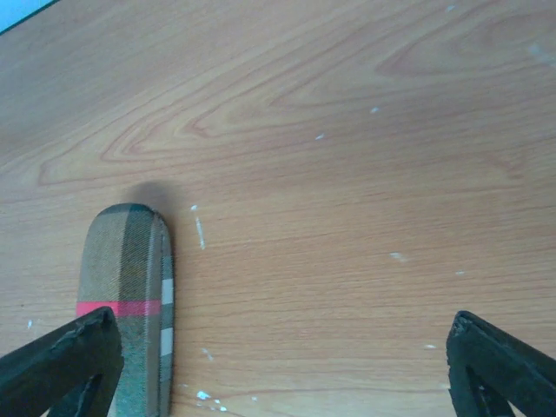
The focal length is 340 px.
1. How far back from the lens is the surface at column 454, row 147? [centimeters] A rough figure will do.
Approximately 18cm.
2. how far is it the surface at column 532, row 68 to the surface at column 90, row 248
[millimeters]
Approximately 280mm.
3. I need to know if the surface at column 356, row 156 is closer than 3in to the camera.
Nope.
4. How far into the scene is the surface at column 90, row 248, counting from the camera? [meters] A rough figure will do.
Approximately 0.23m.
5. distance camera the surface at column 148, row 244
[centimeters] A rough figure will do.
Approximately 22cm.
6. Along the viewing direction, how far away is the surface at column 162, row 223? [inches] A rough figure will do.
Approximately 9in.
